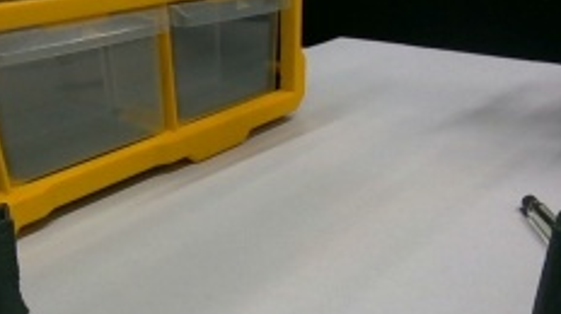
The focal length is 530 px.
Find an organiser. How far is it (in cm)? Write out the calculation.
Pixel: (71, 73)
Edge pixels: (70, 25), (96, 155)
Span in pixels = √((96 - 70)² + (155 - 25)²) = 133 px
True span ≈ 7.9 cm
Depth = focal length × true span / span in pixels = 530 × 7.9 / 133 = 31.5 cm
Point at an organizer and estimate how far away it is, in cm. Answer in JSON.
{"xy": [8, 97], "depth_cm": 27.2}
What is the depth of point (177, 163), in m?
0.375
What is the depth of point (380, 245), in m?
0.272
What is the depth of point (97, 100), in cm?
31.4
